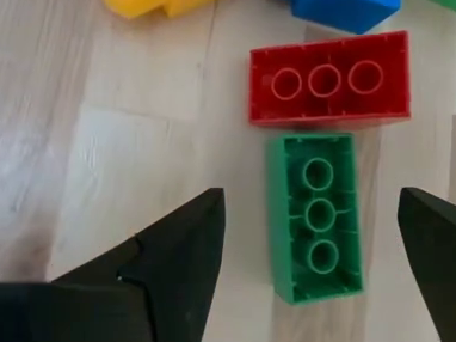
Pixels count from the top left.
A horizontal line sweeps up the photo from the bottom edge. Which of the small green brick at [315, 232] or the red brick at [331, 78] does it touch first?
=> The small green brick.
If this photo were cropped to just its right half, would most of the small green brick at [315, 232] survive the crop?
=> Yes.
